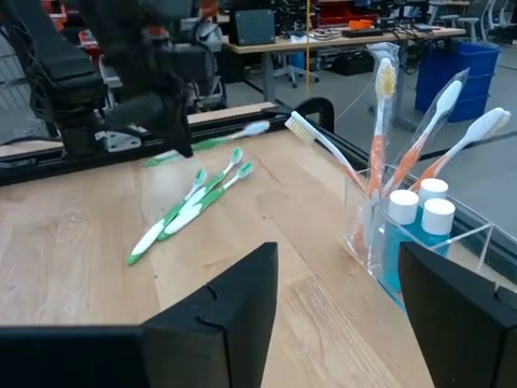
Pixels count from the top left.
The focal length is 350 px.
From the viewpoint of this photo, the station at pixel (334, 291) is 0.321 m away.
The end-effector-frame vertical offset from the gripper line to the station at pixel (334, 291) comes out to 0.141 m down.
